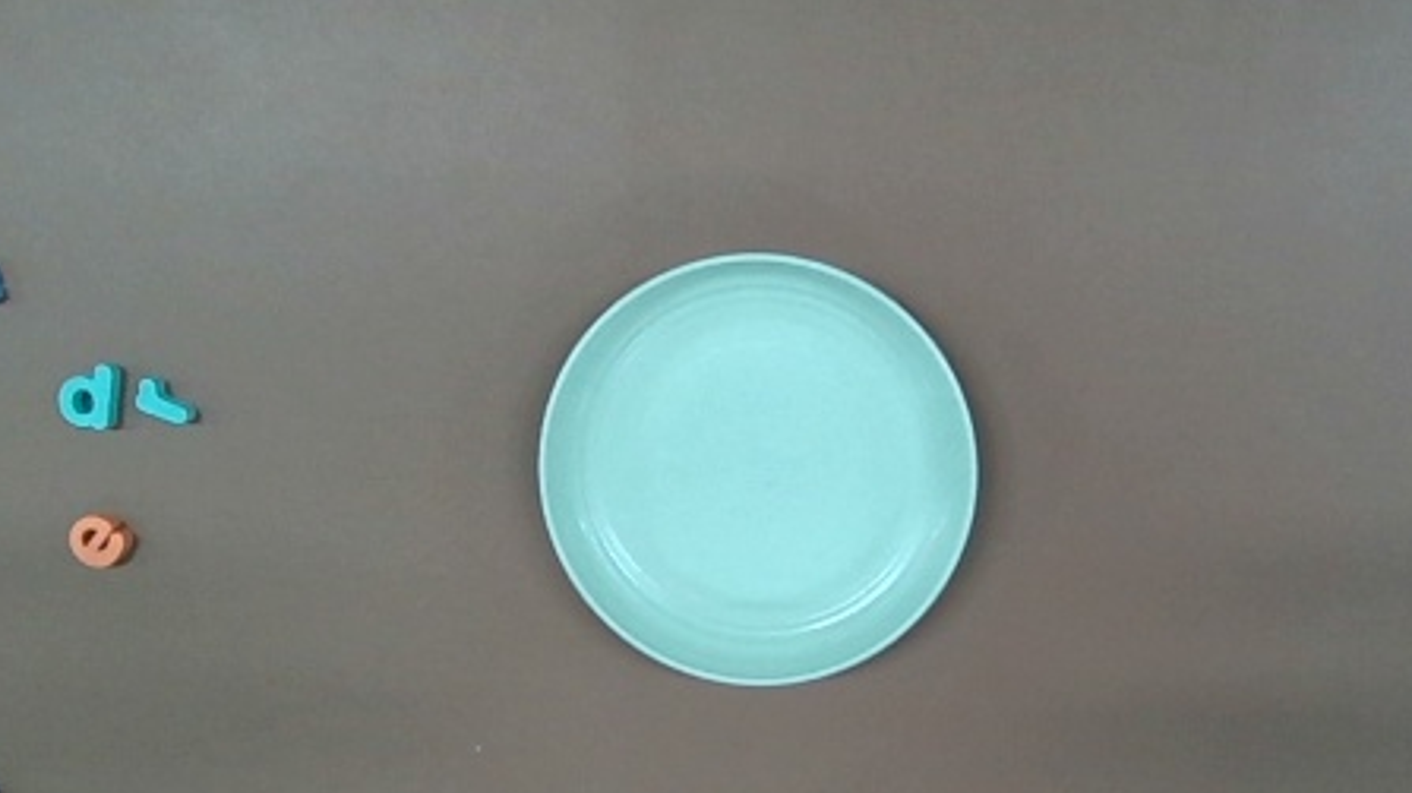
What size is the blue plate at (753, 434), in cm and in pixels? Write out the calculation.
Physical size ≈ 19.9 cm
Edges: (541, 469), (977, 469)
Apparent size = 977 − 541 = 436 px
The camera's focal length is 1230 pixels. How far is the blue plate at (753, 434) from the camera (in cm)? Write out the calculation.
Depth = focal length × physical size ÷ apparent size = 1230 × 19.9 ÷ 436 = 56.1 cm
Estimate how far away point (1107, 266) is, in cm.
55.5
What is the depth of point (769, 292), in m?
0.551
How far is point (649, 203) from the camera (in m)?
0.557
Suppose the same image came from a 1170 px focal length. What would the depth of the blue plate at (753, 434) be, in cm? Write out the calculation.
Depth = focal length × physical size ÷ apparent size = 1170 × 19.9 ÷ 436 = 53.4 cm
